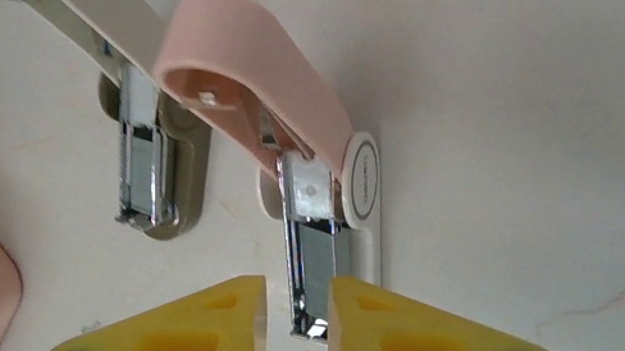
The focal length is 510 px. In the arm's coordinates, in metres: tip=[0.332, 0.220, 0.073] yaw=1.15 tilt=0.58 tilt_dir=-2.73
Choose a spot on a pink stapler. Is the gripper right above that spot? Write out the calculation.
Pink stapler: pixel (229, 62)
Going straight down, the gripper lands at: (375, 228)
Error right in the image ~ -0.009 m
Error up in the image ~ 0.044 m
Image right, in the arm's axes = (cos(yaw), sin(yaw)) = (cos(1.15), sin(1.15)) = (0.408, 0.913)
Image up, in the arm's axes = (-sin(yaw), cos(yaw)) = (-0.913, 0.408)
Move = error right * image right + error up * image up = -0.009 * (0.408, 0.913) + 0.044 * (-0.913, 0.408) = (-0.044, 0.010) m
Goal = tip + move = (0.332, 0.220) + (-0.044, 0.010) = (0.288, 0.230) m
Length of the move = sqrt((-0.044)**2 + 0.010**2) = 0.045 m
Lined up (within 0.02 m)? 0.045 >= 0.02, so no
